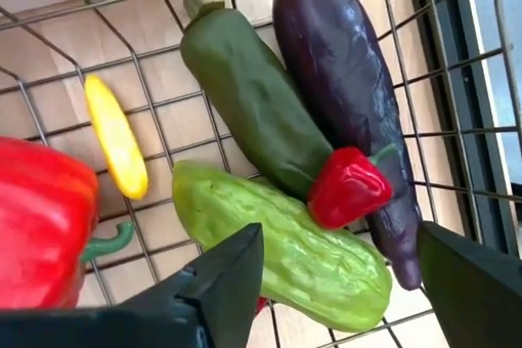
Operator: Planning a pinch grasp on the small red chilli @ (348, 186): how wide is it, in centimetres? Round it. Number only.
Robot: 3
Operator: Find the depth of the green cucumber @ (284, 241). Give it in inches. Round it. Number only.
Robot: 6
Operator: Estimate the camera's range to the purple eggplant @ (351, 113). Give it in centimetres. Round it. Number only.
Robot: 15
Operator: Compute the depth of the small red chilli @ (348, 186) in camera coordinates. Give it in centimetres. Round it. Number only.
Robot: 14
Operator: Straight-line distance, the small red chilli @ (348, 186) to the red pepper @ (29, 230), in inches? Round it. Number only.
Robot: 5
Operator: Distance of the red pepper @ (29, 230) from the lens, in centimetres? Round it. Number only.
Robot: 12
